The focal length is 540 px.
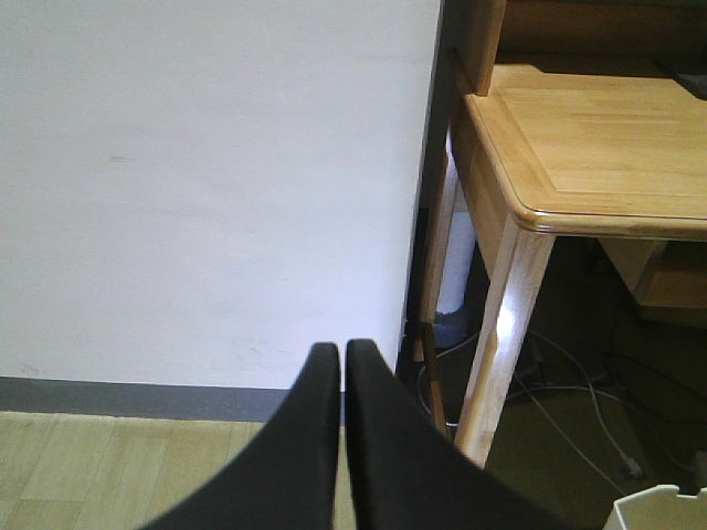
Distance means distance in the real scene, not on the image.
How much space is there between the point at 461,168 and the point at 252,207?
32.9cm

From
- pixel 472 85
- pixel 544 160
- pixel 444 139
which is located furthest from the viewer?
pixel 444 139

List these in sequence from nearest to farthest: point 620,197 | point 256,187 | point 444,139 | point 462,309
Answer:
point 620,197, point 256,187, point 444,139, point 462,309

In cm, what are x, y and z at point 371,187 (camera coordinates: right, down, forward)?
(4.6, -8.4, 84.3)

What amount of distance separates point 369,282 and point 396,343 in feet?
0.533

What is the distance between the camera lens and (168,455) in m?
1.108

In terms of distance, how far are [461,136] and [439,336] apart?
0.683 metres

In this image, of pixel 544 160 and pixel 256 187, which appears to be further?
pixel 256 187

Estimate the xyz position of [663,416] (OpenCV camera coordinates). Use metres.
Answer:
(0.728, 0.397, 1.249)

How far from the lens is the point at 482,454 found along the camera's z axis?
77.6 cm

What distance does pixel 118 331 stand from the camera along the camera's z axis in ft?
3.430

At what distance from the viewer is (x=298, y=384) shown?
9.6 cm

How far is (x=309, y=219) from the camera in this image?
2.888 feet

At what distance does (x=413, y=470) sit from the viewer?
0.231ft

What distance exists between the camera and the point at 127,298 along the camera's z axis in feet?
3.257

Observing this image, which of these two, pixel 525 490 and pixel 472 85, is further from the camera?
pixel 525 490

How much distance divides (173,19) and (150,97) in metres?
0.117

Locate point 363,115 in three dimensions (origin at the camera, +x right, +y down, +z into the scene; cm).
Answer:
(3.2, -17.9, 77.5)

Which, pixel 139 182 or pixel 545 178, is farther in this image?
pixel 139 182

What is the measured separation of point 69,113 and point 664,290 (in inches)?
31.13

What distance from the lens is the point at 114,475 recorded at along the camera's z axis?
42.21 inches

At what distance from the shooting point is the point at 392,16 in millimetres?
698

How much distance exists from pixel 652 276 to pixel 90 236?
0.817 meters
